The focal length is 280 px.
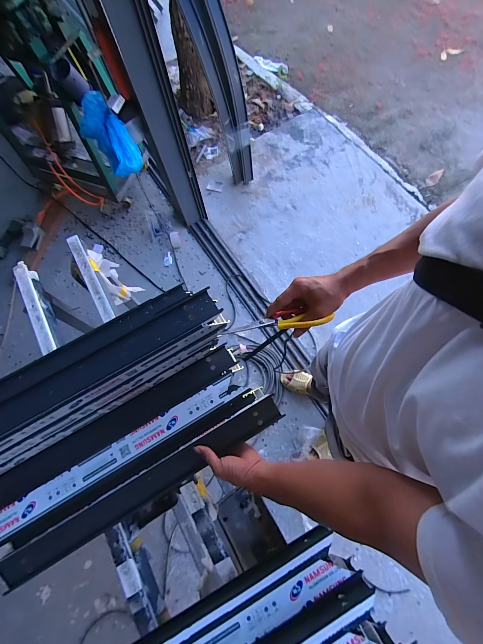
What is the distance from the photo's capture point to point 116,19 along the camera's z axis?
897 mm

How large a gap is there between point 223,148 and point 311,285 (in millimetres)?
1697

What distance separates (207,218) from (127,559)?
5.247 ft

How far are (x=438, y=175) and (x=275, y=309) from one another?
1.850 meters

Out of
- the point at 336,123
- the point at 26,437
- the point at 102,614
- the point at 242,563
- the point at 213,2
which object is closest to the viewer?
the point at 26,437

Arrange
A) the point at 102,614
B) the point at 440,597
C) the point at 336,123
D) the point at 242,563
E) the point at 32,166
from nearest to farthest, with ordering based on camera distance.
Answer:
the point at 440,597 → the point at 242,563 → the point at 102,614 → the point at 32,166 → the point at 336,123

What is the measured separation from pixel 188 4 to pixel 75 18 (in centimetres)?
49.1

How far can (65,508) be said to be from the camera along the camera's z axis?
1.720 feet

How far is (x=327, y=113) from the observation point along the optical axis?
1812 mm

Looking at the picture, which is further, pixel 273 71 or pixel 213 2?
pixel 273 71

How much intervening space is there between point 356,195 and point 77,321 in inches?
62.70

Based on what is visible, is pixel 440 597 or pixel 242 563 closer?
pixel 440 597

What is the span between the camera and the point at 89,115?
3.394 ft

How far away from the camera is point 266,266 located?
1.632 meters

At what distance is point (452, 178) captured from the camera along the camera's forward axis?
5.525 feet

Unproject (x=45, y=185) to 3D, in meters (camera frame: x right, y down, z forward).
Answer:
(-1.195, -0.830, 1.716)

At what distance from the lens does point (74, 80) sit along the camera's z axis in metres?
1.126

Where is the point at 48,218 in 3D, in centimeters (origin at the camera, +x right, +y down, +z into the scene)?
(-110.9, -59.3, 161.7)

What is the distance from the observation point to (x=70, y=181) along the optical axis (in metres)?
1.582

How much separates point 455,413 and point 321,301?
300mm

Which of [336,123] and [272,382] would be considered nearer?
[272,382]

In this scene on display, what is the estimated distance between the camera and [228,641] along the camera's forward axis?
1.489 feet

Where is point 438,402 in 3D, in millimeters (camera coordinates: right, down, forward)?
(154, 63, 220)
